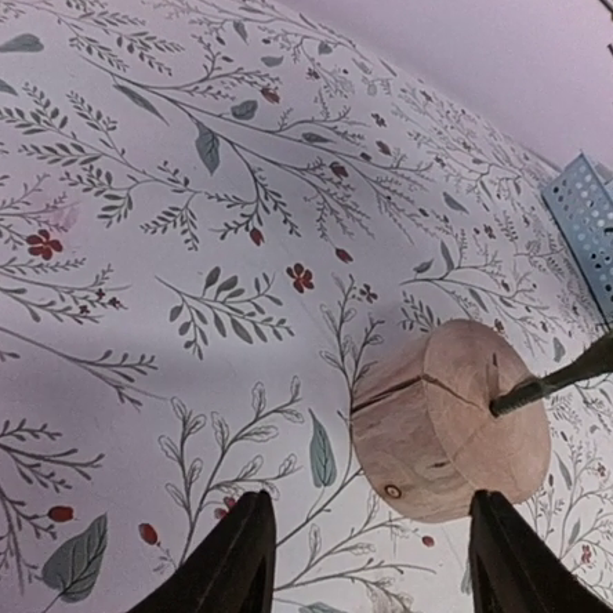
[INFO] axial distance tip to the stump: 6.8 cm
[INFO] left or right the stump: right
